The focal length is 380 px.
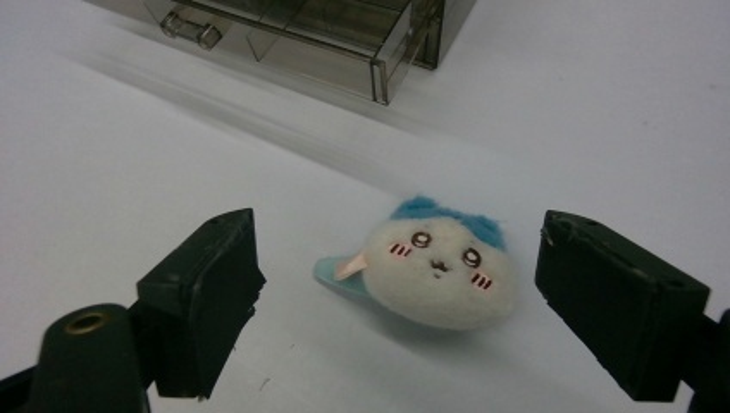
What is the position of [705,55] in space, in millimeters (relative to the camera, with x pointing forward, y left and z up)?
(229, -210, 92)

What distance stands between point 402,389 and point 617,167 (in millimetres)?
161

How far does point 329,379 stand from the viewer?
0.163 meters

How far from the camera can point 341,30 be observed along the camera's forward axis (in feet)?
0.851

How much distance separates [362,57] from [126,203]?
0.155 m

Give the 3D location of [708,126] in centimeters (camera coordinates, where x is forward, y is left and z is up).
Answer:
(20.7, -19.1, 4.4)

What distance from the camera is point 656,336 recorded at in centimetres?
6.4

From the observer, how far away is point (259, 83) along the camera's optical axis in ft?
0.804

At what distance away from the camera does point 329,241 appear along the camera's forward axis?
19.2 cm

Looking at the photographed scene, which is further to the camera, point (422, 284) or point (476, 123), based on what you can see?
point (476, 123)

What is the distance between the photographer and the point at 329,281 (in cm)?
17.8

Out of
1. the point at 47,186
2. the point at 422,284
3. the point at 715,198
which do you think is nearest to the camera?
the point at 422,284

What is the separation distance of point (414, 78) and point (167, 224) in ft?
0.557

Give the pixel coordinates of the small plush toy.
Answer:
(439, 269)

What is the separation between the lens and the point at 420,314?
0.146 metres

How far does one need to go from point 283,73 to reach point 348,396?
0.197 meters

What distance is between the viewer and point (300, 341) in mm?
171

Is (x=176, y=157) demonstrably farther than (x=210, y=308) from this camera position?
Yes
